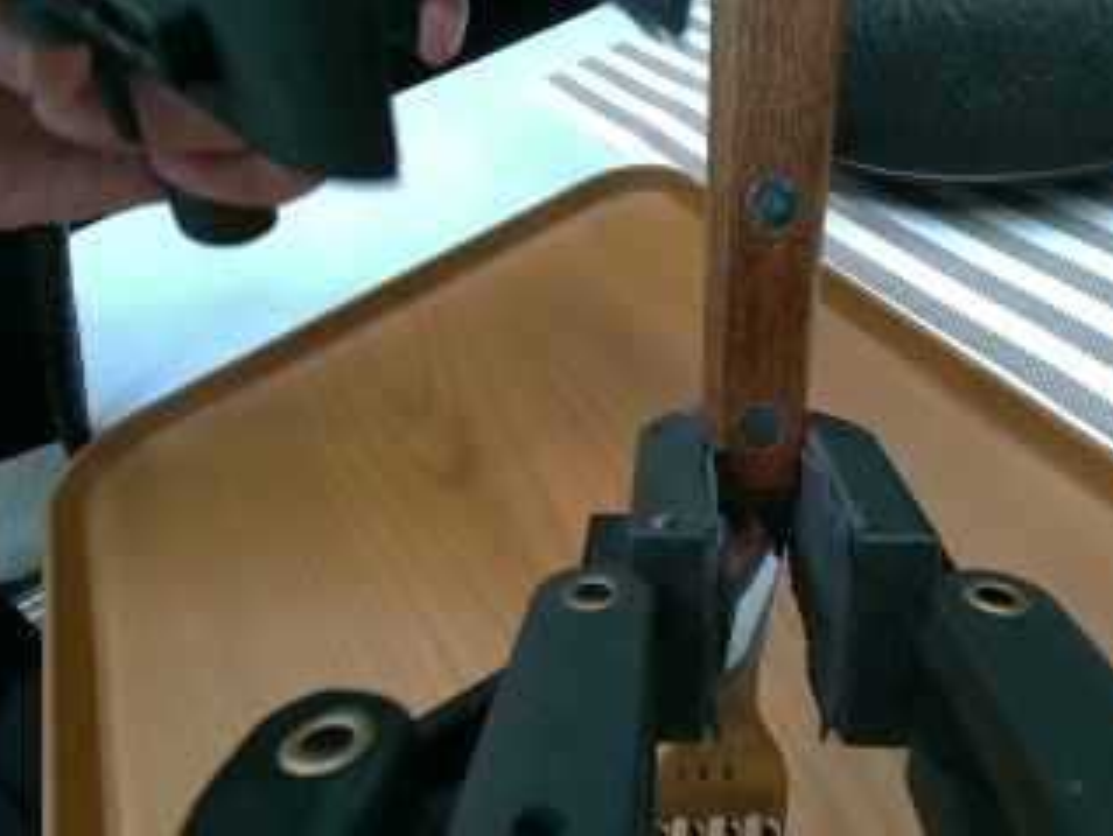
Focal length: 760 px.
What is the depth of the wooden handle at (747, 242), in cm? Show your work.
True size ≈ 1.2 cm
Edges: (707, 241), (819, 245)
Size in the image = √((819 − 707)² + (245 − 241)²) = 112 px
Depth = focal length × true size / size in the image = 760 × 1.2 / 112 = 8.1 cm
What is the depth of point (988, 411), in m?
0.220
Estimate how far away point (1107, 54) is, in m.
0.323
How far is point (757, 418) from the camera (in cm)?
8.4
